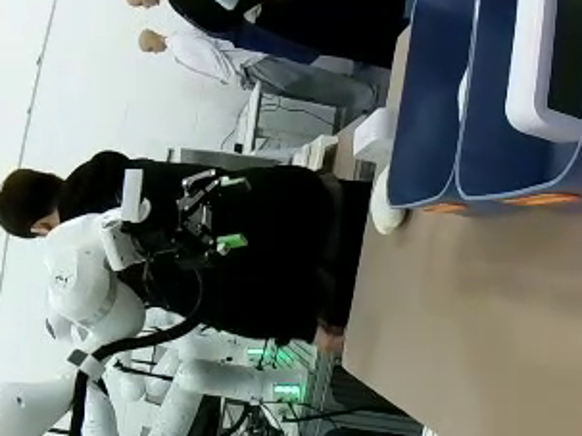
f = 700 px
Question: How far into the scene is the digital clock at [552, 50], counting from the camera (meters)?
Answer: Roughly 0.50 metres

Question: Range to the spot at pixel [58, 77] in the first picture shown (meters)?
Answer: Roughly 4.13 metres

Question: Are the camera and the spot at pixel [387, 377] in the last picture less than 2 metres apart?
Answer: Yes

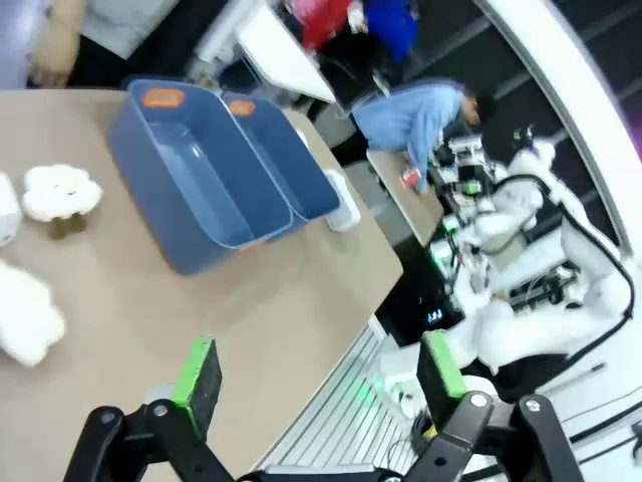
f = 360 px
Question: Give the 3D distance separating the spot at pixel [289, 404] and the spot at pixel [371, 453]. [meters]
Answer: Roughly 0.44 metres

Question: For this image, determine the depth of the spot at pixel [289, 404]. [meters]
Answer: Roughly 0.49 metres

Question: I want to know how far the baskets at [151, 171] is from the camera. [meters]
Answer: Roughly 0.41 metres

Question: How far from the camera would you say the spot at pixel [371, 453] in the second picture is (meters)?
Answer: Roughly 0.78 metres

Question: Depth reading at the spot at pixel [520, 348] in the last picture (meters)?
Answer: Roughly 0.70 metres

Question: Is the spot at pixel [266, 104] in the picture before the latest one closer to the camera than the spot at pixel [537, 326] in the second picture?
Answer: No

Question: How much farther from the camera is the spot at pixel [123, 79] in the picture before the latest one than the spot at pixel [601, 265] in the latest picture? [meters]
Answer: 3.59 metres

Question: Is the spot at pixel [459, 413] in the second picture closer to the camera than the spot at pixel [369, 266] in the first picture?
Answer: Yes

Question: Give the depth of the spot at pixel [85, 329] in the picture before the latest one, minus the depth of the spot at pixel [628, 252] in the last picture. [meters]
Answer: -2.37 metres

